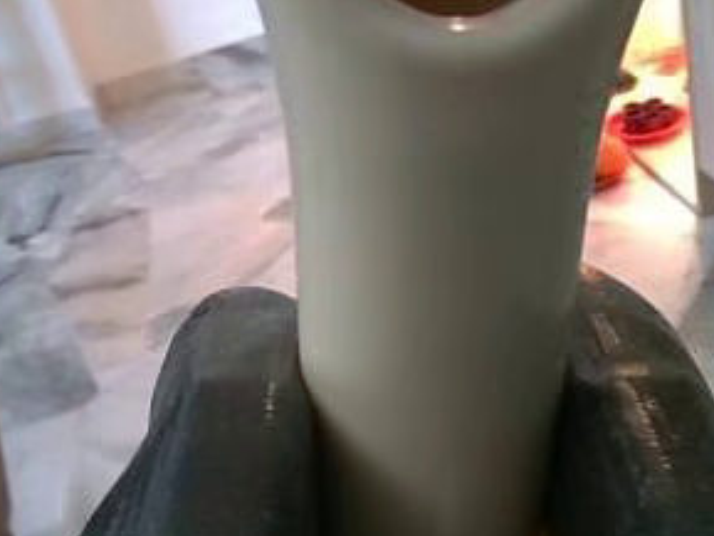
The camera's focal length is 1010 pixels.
1. How distant is pixel (403, 169) from pixel (431, 186)? I need it in metres. Just the number.
0.002
2. what is distance of pixel (305, 431) to the camera
I need it in metres. Just the number.
0.072
3. camera to pixel (507, 85) distance pls
I need it in metres. Just the number.
0.060
